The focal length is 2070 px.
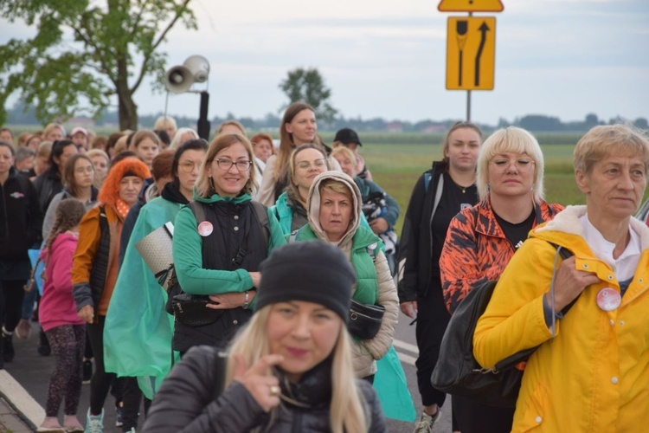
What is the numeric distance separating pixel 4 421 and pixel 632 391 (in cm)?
857

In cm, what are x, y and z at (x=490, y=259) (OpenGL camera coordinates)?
(80, -21, -1005)

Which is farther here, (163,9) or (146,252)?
(163,9)

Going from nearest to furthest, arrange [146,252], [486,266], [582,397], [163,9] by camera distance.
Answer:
[582,397]
[486,266]
[146,252]
[163,9]

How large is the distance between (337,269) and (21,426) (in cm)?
971

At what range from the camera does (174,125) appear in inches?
1296

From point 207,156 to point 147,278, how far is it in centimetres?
194

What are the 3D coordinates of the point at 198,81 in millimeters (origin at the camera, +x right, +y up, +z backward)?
(-1876, 2004, -30906)

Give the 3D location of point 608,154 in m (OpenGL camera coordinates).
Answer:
(1.03, 0.22, -7.49)

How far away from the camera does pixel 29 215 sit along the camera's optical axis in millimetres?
20562

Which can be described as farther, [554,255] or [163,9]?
[163,9]

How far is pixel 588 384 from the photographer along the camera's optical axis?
23.4 ft

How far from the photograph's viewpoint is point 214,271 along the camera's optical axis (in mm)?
10734

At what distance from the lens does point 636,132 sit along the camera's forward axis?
770 cm

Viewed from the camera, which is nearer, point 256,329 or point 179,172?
point 256,329

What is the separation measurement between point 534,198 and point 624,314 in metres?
3.46

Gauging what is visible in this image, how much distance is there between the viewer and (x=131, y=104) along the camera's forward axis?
71.8m

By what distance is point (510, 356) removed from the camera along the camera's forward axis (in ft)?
24.8

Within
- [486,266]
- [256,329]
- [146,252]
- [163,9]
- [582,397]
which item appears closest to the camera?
[256,329]

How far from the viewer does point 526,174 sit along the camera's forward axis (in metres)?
10.3

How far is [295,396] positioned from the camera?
5375mm

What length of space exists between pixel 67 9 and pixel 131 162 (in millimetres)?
54104

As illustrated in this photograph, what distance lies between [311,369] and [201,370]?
29 cm
